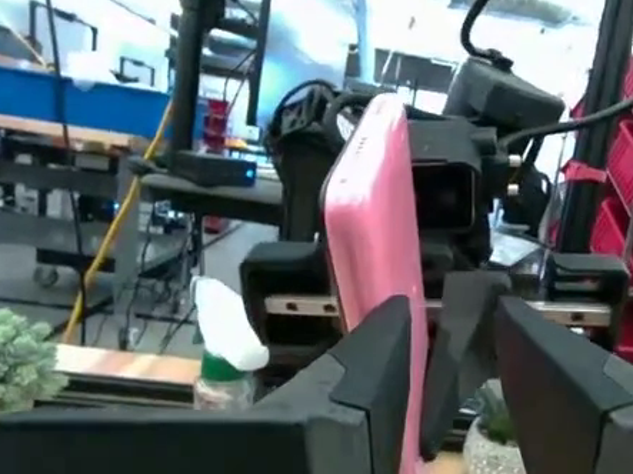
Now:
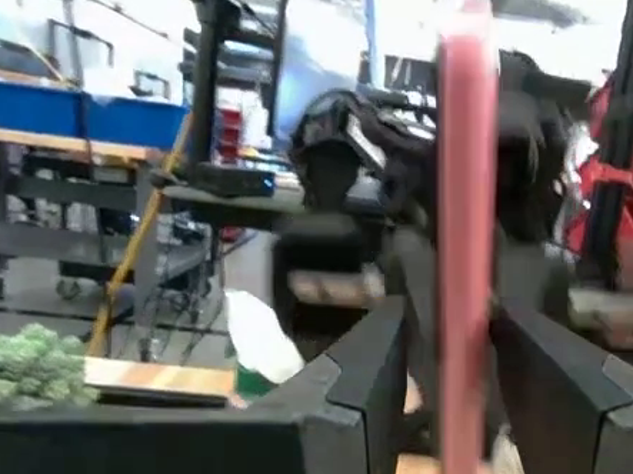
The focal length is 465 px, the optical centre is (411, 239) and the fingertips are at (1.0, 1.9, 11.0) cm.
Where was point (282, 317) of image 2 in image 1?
[252, 316]
